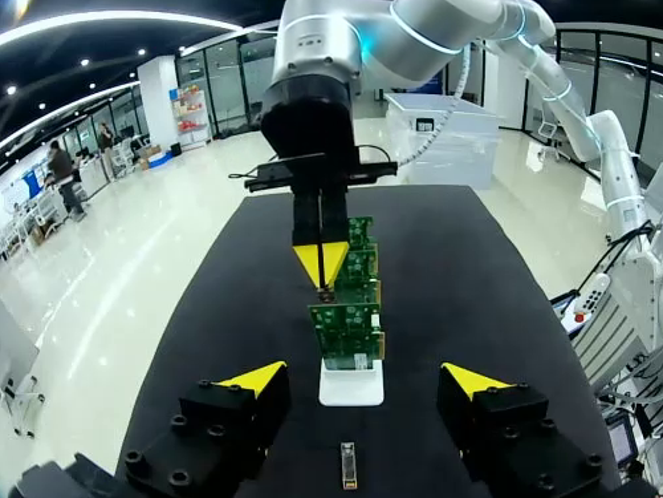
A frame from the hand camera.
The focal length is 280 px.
- So how far is the spot at (x=450, y=249) from the boards at (x=349, y=320) in cm?
= 36.1
- So how far is the spot at (x=558, y=136) from the spot at (x=507, y=79) in cm?
= 151.7
- So how far is the spot at (x=247, y=47) from the spot at (x=183, y=351) in cm?
= 614.5
- So how far is the spot at (x=302, y=249) from the spot at (x=407, y=380) in cm?
= 22.3
- What's the camera depth reading for the boards at (x=349, y=320) in cm?
= 25.5
- Which one is less deep in the scene, the spot at (x=407, y=380) or the spot at (x=183, y=351)?
= spot at (x=407, y=380)
- How far away does the spot at (x=247, y=47) sit from the point where this was shot in cm?
= 447.5
- Compute the depth difference, the spot at (x=507, y=79) minus the spot at (x=302, y=249). Give it in cm.
= 360.4
